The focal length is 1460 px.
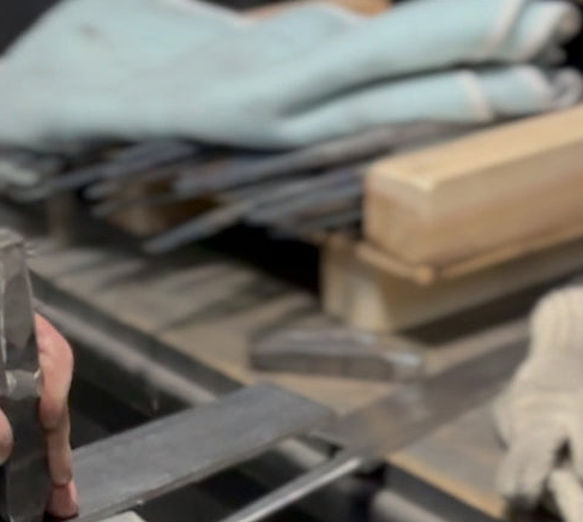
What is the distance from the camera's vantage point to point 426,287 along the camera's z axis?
108 cm

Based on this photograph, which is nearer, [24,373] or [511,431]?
[24,373]

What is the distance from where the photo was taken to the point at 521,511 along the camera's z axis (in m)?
0.84

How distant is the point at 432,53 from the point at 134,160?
24 cm

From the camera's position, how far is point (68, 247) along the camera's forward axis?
4.15ft

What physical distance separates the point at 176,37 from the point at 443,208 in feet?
1.32

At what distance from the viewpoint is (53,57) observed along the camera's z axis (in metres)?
1.30

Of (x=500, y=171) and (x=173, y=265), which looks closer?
(x=500, y=171)

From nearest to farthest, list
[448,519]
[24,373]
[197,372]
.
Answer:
[24,373]
[448,519]
[197,372]

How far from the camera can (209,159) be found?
1129 millimetres

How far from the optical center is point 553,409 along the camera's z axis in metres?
0.87

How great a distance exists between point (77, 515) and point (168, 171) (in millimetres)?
613

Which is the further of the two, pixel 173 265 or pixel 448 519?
pixel 173 265

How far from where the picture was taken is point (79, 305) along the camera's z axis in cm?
116

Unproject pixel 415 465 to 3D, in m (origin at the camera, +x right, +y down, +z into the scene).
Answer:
(0.08, 0.13, 0.90)

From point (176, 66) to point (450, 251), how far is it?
0.32m

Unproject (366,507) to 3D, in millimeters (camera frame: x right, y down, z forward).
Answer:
(47, 153, 907)

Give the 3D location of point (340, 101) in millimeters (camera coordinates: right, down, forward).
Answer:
(36, -120, 1120)

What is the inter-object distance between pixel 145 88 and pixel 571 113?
0.33 metres

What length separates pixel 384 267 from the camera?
40.4 inches

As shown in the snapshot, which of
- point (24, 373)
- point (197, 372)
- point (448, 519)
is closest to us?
point (24, 373)

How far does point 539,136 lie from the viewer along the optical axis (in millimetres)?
1068

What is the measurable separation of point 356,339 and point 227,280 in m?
0.18
